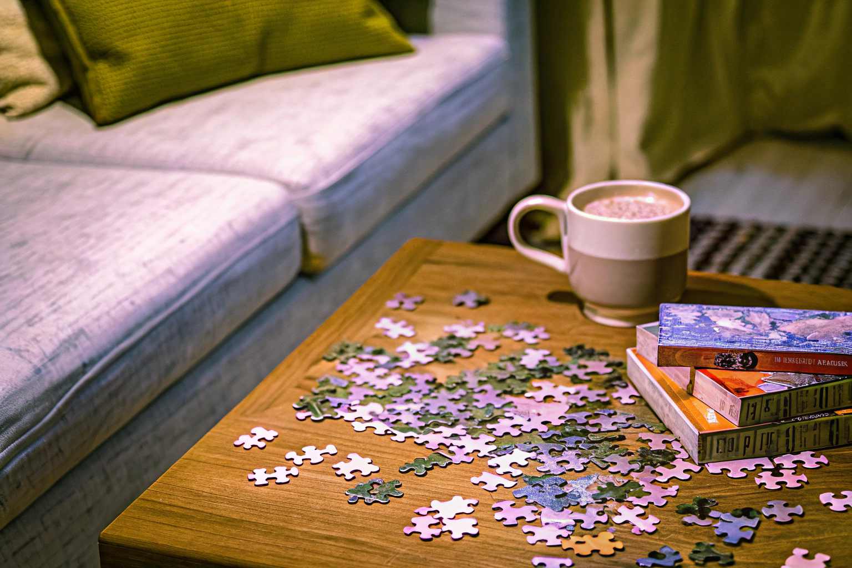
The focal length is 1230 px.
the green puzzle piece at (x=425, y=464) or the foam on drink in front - the green puzzle piece
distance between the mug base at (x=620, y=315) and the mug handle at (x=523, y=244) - 91 millimetres
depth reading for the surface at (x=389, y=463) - 713 millimetres
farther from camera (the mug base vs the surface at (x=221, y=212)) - the surface at (x=221, y=212)
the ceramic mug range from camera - 800 millimetres
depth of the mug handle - 874 millimetres
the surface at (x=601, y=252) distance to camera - 806 millimetres
